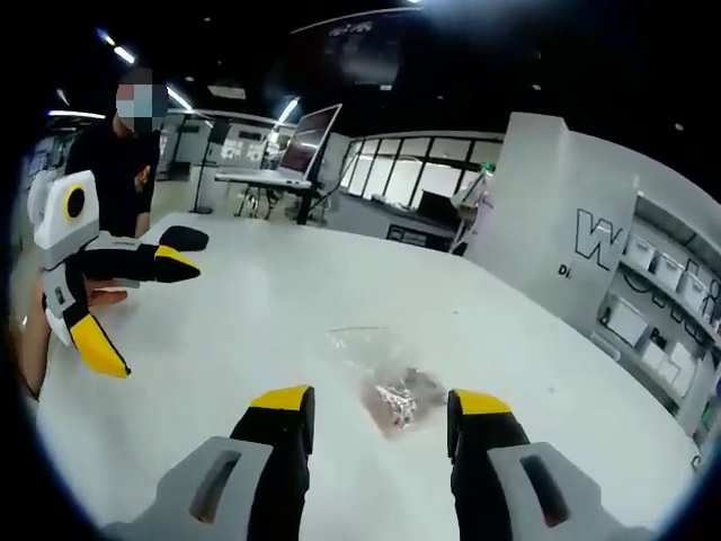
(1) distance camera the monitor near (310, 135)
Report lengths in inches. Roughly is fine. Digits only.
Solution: 24
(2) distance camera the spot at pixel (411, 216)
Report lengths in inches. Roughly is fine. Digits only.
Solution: 101
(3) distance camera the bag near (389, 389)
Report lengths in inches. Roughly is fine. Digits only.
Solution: 8
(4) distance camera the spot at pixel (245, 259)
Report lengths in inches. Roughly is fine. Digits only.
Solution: 15
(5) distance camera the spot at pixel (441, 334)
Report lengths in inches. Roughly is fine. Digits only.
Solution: 14
